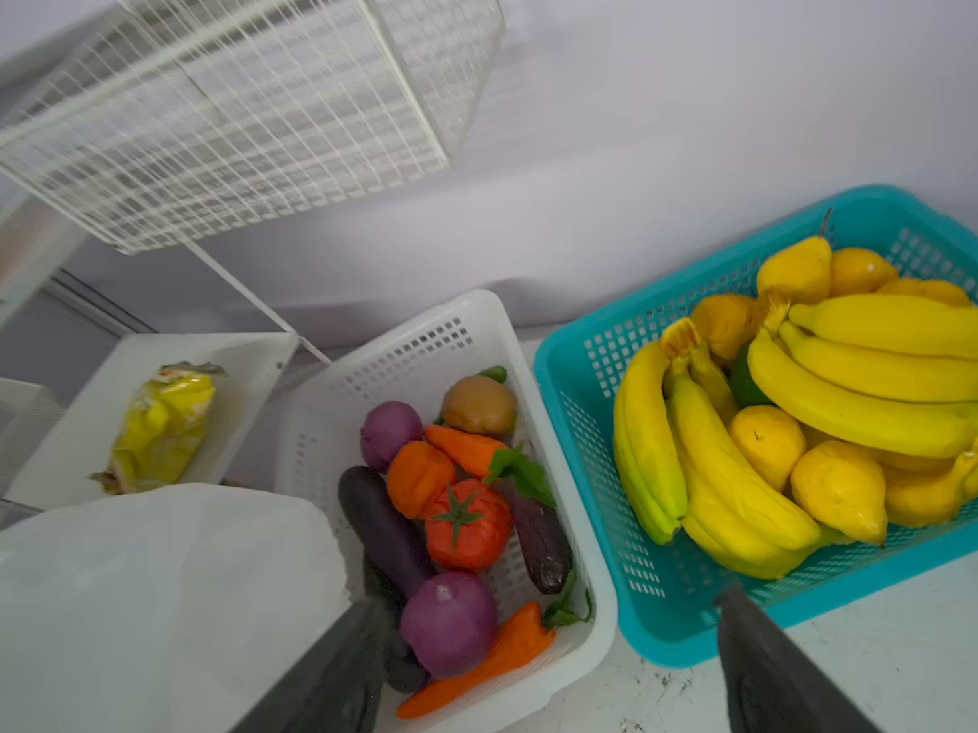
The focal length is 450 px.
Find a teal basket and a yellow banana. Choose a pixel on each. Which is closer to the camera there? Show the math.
Teal basket: pixel (669, 580), depth ~ 36.3 cm
Yellow banana: pixel (931, 431), depth ~ 27.3 cm
Depths: 27.3 < 36.3
Answer: yellow banana
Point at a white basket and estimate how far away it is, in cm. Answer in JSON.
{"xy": [407, 367], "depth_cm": 50.6}
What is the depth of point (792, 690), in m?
0.066
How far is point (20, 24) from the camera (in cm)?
35.4
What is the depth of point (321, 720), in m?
0.070
